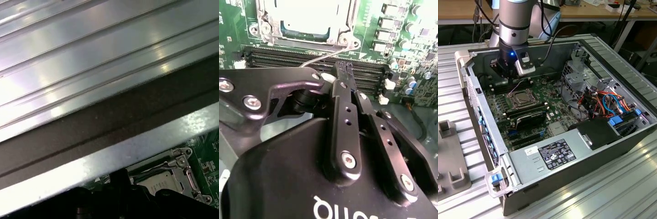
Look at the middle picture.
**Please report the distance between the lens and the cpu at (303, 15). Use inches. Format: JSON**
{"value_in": 5.8}

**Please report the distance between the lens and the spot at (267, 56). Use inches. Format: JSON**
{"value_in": 7.0}

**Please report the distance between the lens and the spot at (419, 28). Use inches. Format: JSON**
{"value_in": 6.3}

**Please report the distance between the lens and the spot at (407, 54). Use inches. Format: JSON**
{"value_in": 6.9}

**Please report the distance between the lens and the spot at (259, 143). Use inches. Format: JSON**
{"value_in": 2.9}

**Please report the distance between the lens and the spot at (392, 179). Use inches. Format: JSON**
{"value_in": 2.8}

